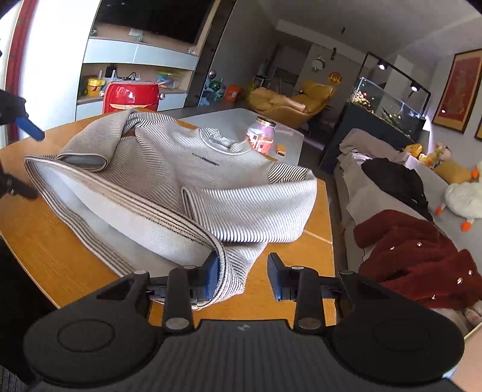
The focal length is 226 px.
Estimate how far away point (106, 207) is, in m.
0.170
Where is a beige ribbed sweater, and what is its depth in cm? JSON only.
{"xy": [196, 175], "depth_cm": 34.8}
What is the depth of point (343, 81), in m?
4.890
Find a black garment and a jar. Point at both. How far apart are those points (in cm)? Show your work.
Black garment: at (395, 178), depth ≈ 119.0 cm
Jar: at (260, 136), depth ≈ 88.6 cm
Difference across the image ≈ 89.5 cm
Depth difference = 119.0 - 88.6 = 30.4 cm
Total distance = √(difference across the image² + depth difference²) = √(89.5² + 30.4²) = 94.5 cm
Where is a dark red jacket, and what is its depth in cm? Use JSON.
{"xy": [422, 256], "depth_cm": 48.7}
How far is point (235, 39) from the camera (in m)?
3.315
